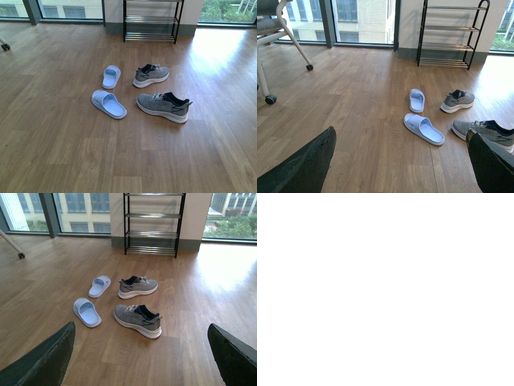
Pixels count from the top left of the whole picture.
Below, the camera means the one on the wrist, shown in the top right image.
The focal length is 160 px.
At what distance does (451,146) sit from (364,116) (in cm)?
46.6

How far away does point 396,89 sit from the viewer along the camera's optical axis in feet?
3.817

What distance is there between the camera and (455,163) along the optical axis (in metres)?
0.649

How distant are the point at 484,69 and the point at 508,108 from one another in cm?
67.0

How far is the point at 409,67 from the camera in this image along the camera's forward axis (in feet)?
5.044

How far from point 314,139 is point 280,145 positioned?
0.772m

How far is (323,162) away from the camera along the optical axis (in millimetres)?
83

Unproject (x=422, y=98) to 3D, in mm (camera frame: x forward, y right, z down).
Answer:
(1016, 234, -3)

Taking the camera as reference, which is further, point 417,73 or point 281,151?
point 417,73

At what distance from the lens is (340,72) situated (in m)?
1.433

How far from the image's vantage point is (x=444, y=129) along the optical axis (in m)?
0.817

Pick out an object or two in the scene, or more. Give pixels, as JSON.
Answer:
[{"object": "chair", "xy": [272, 24]}]

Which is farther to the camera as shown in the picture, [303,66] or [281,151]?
[303,66]

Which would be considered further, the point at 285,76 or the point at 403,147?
the point at 285,76

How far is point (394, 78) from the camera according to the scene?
1.335 metres

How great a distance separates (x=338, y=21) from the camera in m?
2.077

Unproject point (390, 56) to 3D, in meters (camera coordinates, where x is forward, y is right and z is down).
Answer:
(1.843, 0.055, -0.486)

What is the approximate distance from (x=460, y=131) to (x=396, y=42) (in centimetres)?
142.8
